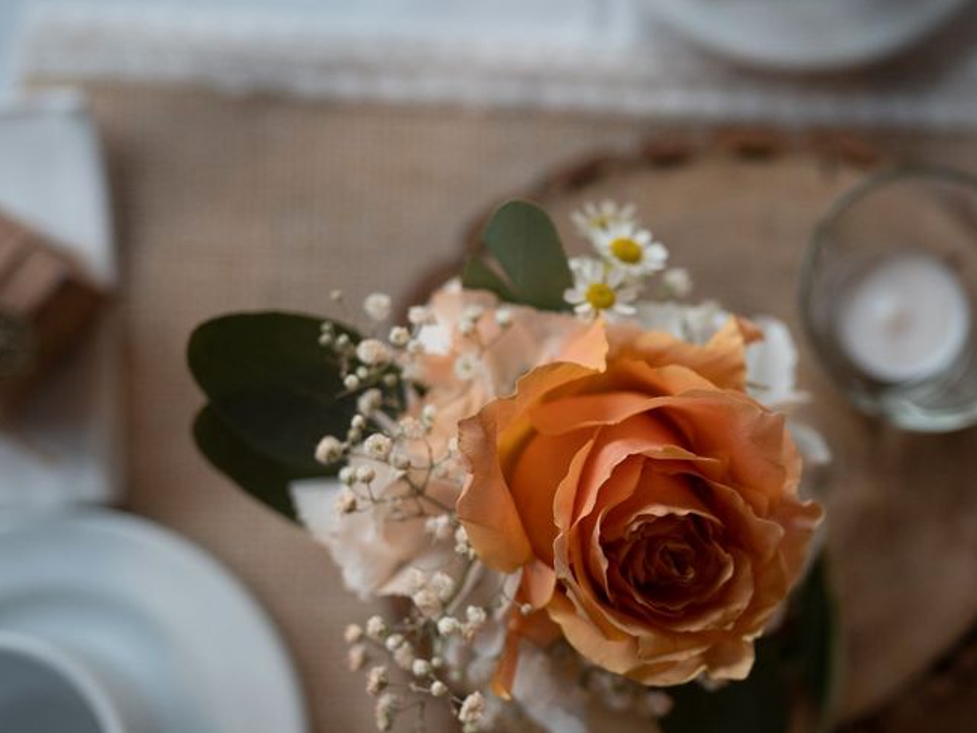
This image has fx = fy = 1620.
From the camera's point of view, which is nearer: the wooden coaster at column 871, row 471 or the orange rose at column 639, row 503?
=> orange rose
From the camera's point of view, which is nearer: the point at column 587, row 99 or the floral centerpiece at column 548, row 493?
=> floral centerpiece at column 548, row 493
From the camera's point of view, which is nearer: the point at column 590, row 569 or the point at column 53, row 299?
=> point at column 590, row 569
From this vantage point, how far off is the point at column 754, row 166 in centimeters? Leave out the unit.
=> 55.3
The orange rose at column 639, row 503 is how far from the wooden coaster at column 871, row 471 in centimeters? Leave out the unit.
=> 18.9
If I drew a straight line from the point at column 754, row 166 to the floral centerpiece at column 548, row 493, how long would it be in centimeters? Leave out the unit.
=> 21.5
